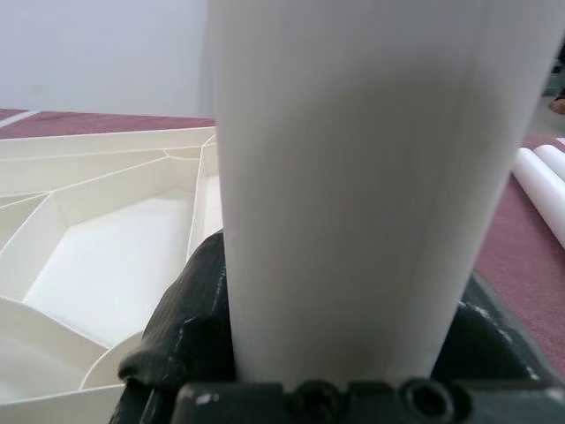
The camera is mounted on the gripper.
- Can you estimate how far the point at (552, 355) is from the point at (113, 195)? Give it in centimeters. A rough figure will do. Say it as you would aloud.
- thirty centimetres
- camera to the point at (514, 96) distance pls
Give it in centimeters. A rough figure will do. Say it as you would aloud.
- five centimetres
- what is distance of the point at (493, 19) to the camera
Give it in centimeters. A rough figure will do. Say it as you would aloud.
- four centimetres
